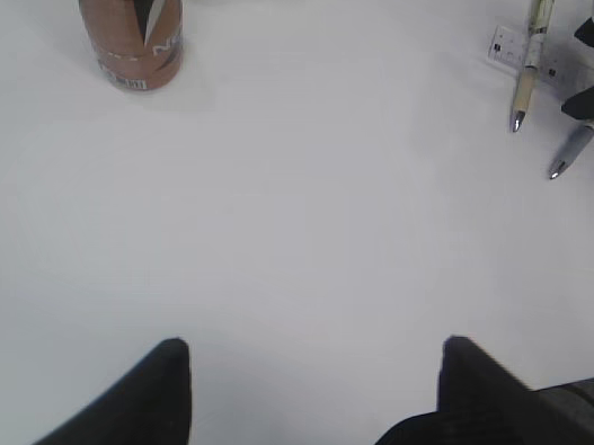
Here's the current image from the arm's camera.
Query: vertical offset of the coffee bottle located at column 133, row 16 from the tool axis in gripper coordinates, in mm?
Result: up: 73
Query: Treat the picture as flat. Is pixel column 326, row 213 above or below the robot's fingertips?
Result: Above
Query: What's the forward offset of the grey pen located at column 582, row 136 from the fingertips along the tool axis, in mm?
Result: 359
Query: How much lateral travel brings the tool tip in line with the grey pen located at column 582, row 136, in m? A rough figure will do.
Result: right: 0.22
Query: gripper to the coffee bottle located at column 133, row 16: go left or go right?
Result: left
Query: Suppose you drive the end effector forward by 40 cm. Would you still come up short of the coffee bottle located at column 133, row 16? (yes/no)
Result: No
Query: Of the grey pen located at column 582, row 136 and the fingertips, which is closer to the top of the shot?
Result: The grey pen located at column 582, row 136
